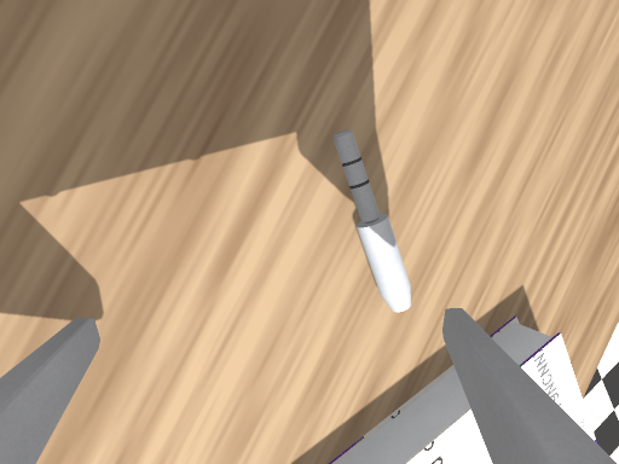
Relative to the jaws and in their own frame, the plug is 3.1 cm right, 1.3 cm up and 3.2 cm forward.
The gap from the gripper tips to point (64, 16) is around 9.3 cm.
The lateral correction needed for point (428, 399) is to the right.
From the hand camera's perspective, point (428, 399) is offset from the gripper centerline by 5.5 cm down.
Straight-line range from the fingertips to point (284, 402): 4.6 cm.
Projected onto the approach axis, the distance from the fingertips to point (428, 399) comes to 2.7 cm.
